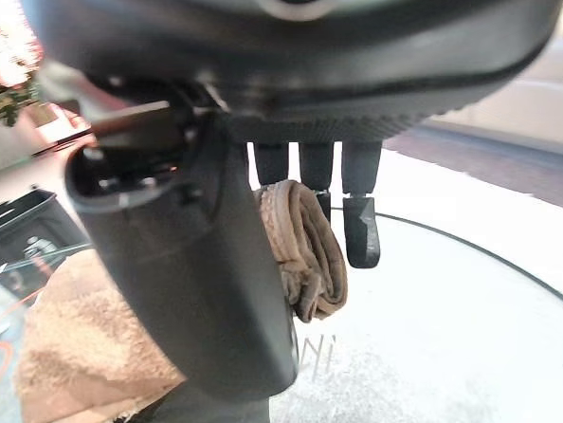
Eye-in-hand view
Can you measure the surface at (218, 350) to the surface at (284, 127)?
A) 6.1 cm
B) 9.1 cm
A
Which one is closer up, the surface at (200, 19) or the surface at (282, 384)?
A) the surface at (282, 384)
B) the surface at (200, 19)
B
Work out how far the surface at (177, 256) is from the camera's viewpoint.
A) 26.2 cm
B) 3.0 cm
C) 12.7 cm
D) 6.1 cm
D
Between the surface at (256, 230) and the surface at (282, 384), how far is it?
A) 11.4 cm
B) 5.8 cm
B
